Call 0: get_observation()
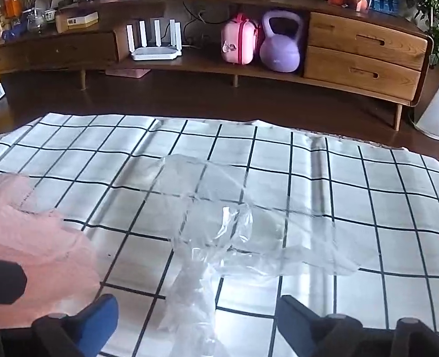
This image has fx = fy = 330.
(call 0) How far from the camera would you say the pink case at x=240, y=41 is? ~4.2 ft
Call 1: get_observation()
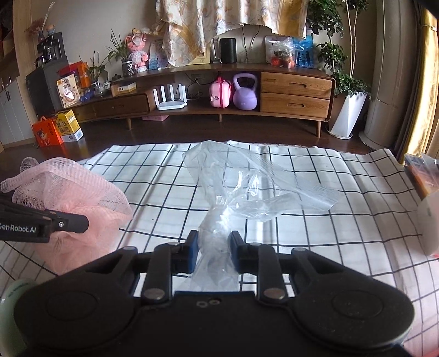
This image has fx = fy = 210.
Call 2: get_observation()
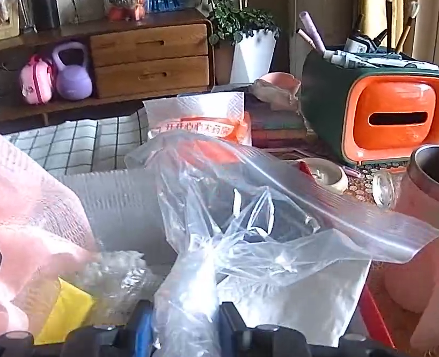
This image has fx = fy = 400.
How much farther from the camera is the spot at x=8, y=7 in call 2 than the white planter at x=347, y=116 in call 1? 1.2 ft
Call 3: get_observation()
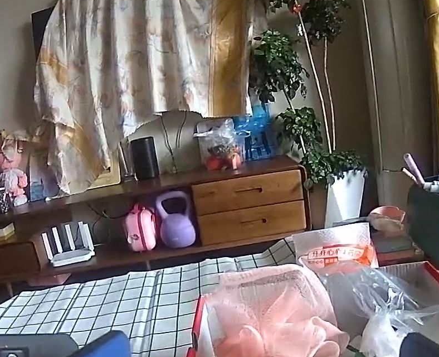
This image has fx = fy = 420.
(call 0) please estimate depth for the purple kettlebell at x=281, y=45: ~4.1 ft
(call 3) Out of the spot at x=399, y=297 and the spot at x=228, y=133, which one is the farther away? the spot at x=228, y=133
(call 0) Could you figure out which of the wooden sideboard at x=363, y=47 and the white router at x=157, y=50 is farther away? the white router
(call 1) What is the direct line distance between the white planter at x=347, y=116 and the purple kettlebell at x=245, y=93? ~2.4 ft
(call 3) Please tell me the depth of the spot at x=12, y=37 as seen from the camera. ~6.6 ft
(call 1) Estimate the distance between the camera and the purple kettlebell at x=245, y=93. ~4.1 ft
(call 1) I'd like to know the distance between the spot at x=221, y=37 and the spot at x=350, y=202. ~4.9 ft
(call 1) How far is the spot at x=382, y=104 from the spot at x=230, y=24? ~4.0 ft
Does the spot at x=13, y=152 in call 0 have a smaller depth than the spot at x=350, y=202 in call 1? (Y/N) N
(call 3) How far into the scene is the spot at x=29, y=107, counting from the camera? ~6.8 ft
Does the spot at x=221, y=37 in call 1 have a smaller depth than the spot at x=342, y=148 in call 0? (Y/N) N
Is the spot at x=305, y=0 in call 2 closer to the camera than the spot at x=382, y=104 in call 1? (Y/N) N
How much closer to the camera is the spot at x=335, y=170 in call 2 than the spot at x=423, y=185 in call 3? 0.4 ft
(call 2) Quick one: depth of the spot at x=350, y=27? ~5.1 ft
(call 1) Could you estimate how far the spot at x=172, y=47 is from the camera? ~4.1 ft
